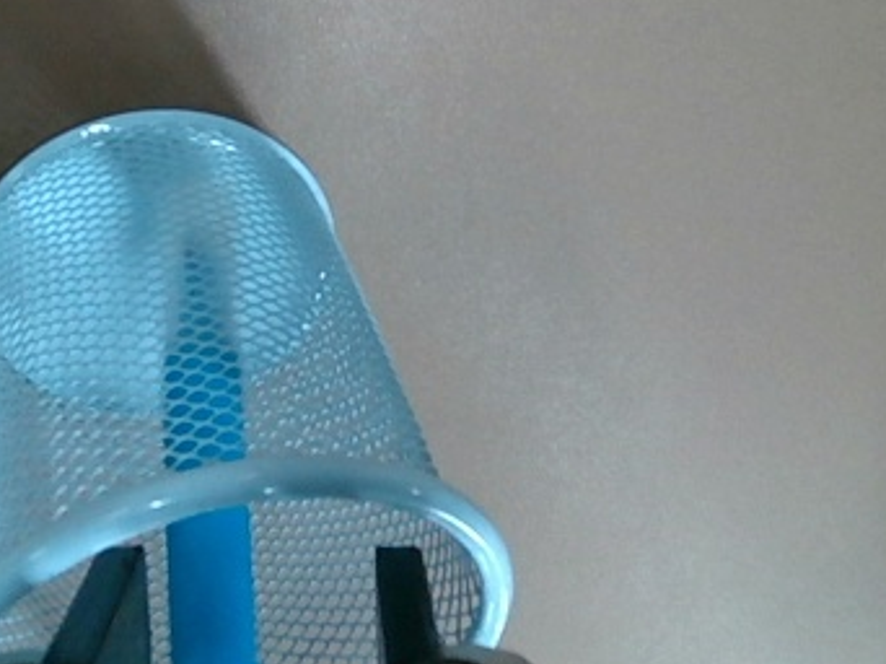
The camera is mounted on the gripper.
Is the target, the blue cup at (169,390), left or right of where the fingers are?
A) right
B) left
B) left
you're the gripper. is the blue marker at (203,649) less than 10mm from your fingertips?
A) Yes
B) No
B) No
